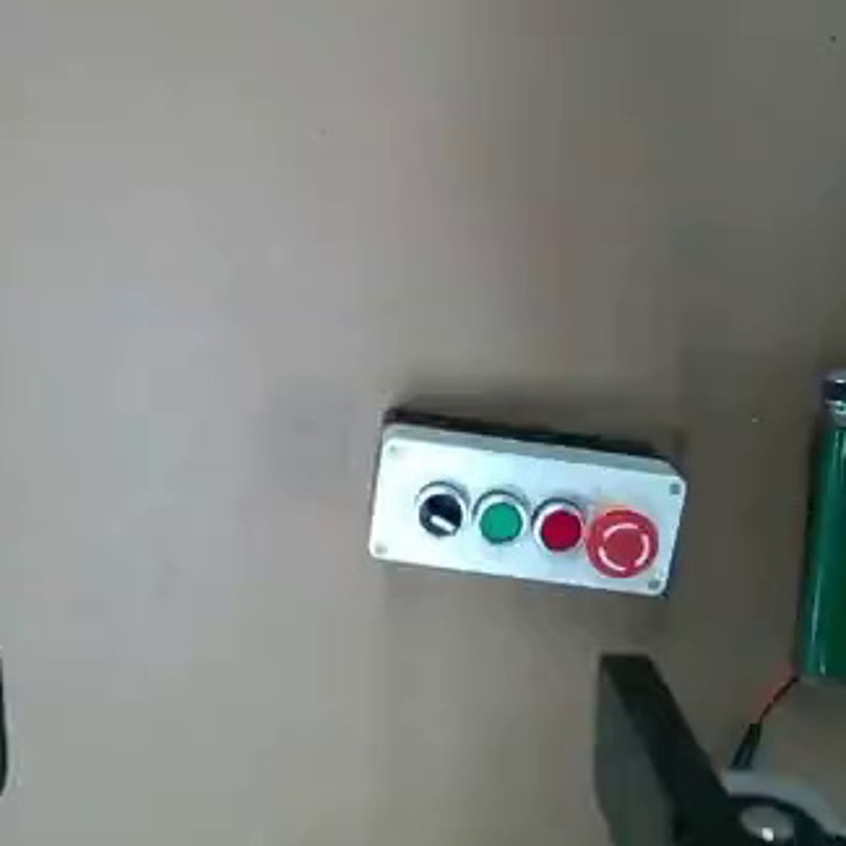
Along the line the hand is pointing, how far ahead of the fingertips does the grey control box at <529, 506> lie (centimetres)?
Around 39.6cm to go.

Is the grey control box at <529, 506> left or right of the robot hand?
My answer: right.

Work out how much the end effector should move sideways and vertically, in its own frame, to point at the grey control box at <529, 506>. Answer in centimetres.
You'd move 9.5cm right and 9.1cm down.

